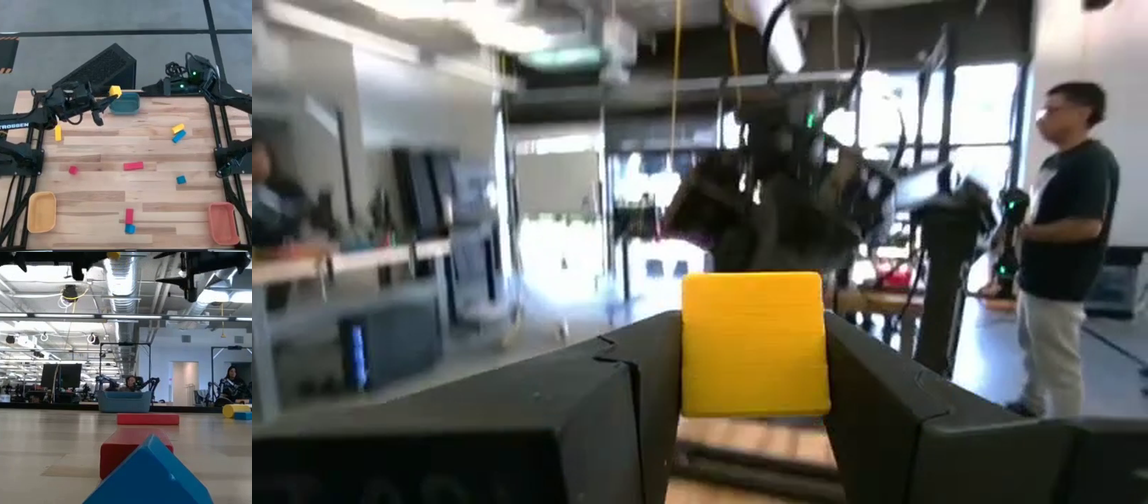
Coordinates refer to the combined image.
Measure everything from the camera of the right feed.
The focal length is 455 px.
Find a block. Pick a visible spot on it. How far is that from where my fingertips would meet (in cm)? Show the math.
Where the fingertips would meet: pixel (746, 335), depth ≈ 11.0 cm
Block: pixel (752, 345), depth ≈ 9.2 cm
Ahead = object depth - fingertip depth = 9.2 - 11.0 = -1.8 cm
Right of the fingertips ≈ 0.0 cm
Down from the fingertips ≈ -0.1 cm
Total distance = sqrt(ahead^2 + right^2 + down^2) = sqrt((-1.8)^2 + 0.0^2 + (-0.1)^2) = 1.8 cm
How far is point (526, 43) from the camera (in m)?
4.24
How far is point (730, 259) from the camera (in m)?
0.30
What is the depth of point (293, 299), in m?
2.65
